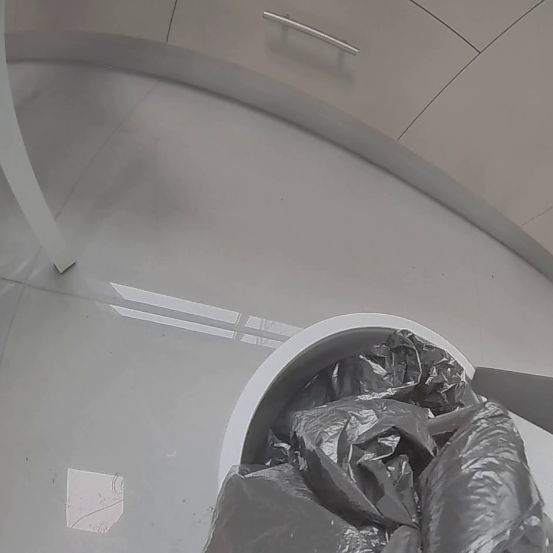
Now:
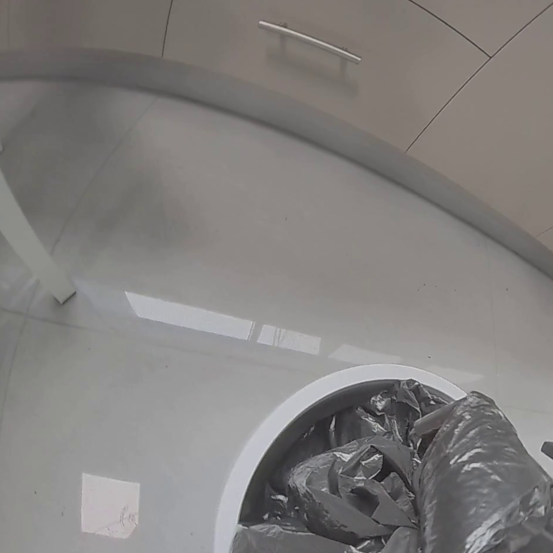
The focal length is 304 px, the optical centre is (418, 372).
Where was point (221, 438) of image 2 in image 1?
[214, 407]
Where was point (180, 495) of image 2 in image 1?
[173, 462]
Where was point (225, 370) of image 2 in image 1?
[220, 341]
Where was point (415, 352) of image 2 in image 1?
hidden
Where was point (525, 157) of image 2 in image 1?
[510, 148]
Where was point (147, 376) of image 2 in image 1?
[143, 346]
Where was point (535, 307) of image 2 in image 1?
[519, 295]
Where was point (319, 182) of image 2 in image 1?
[312, 167]
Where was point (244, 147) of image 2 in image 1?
[241, 132]
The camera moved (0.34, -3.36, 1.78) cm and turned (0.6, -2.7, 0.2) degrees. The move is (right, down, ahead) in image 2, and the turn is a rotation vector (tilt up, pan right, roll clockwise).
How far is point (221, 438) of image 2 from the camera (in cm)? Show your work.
Same point in image 1: (214, 407)
Lens distortion: too large to triangulate
Estimated depth ≈ 33.1 cm
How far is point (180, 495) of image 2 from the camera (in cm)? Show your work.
Same point in image 1: (173, 462)
Lens distortion: too large to triangulate
Estimated depth ≈ 28.6 cm
